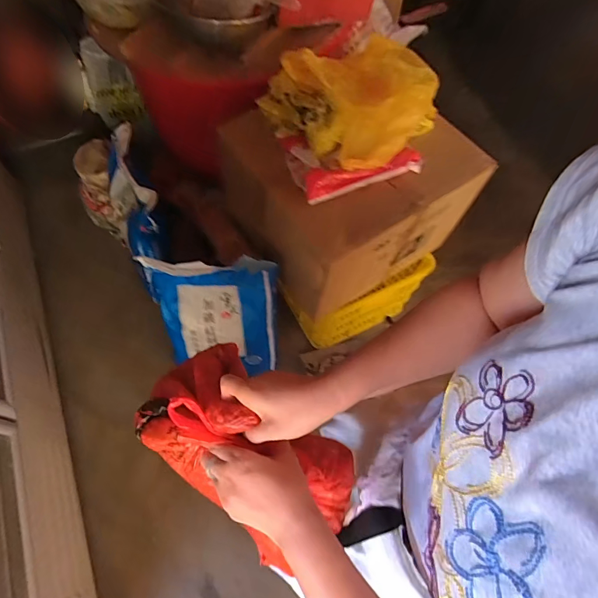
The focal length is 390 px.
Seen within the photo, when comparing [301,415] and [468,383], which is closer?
[468,383]

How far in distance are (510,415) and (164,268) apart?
99.7 cm

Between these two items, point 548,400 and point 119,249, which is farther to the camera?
point 119,249

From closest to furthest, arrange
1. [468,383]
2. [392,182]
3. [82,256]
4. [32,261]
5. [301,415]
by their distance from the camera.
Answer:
[468,383] < [301,415] < [392,182] < [32,261] < [82,256]

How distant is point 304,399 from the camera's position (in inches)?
14.91

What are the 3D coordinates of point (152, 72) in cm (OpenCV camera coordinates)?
(-43.7, -65.2, 115.6)

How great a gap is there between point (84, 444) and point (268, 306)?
2.793ft

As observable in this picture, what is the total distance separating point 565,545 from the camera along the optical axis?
0.680ft

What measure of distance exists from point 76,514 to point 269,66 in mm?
1448

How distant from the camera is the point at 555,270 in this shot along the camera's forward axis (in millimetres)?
302

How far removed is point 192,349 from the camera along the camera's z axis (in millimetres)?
1214

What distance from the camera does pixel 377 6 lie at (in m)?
1.714

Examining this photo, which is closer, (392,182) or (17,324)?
(392,182)

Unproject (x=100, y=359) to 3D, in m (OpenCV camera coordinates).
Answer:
(-0.824, 0.251, 1.475)

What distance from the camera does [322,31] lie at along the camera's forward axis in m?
1.215

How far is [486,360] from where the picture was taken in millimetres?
306

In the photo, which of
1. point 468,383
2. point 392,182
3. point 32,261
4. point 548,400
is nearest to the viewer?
point 548,400

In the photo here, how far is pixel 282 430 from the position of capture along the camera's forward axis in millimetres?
379

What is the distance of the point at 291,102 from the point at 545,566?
1.055 metres

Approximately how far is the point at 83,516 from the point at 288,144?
1.307 m

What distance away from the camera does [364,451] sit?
0.622m

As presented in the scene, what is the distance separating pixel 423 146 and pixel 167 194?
3.558 feet

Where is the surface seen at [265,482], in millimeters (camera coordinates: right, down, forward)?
(-34, 184, 366)
